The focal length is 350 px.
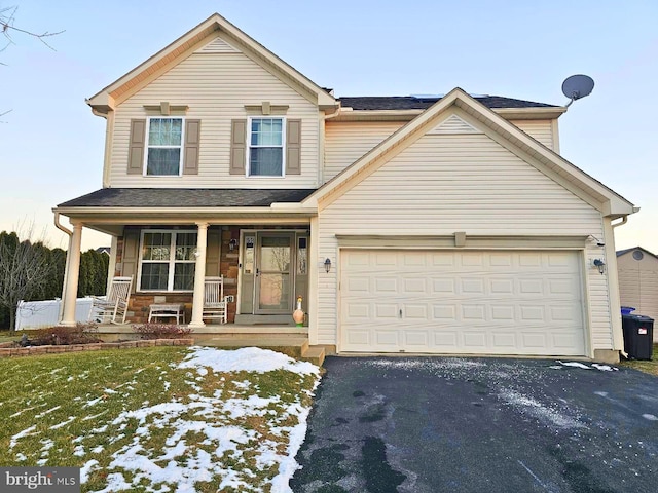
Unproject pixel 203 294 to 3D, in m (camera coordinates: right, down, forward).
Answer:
(-2.86, 1.09, 8.02)

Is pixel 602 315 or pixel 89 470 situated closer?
pixel 89 470

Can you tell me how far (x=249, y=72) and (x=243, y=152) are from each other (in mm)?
2225

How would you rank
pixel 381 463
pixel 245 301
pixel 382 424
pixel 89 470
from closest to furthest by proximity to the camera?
1. pixel 89 470
2. pixel 381 463
3. pixel 382 424
4. pixel 245 301

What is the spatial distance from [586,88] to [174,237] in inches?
459

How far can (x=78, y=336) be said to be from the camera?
7207 mm

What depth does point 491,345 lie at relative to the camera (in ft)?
24.6

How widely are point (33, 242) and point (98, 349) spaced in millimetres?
11385

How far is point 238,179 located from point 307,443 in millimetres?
6884

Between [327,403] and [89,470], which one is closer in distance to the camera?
[89,470]

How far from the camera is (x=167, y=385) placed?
15.1ft

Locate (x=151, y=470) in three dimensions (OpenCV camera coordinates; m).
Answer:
(-1.46, 1.85, 2.90)

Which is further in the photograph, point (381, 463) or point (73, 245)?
point (73, 245)

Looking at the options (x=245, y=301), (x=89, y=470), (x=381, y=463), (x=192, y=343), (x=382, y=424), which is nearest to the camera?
(x=89, y=470)

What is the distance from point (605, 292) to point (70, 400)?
31.0ft

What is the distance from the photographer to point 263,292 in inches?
357

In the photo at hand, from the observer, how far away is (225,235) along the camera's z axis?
9.22 m

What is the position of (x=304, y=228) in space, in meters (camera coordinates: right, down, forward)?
(-0.63, -0.47, 9.14)

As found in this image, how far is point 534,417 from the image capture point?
4.43 meters

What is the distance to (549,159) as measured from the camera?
7.50 m

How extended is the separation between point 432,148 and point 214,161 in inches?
214

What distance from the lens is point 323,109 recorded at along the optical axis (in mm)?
9188

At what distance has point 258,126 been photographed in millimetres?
9297
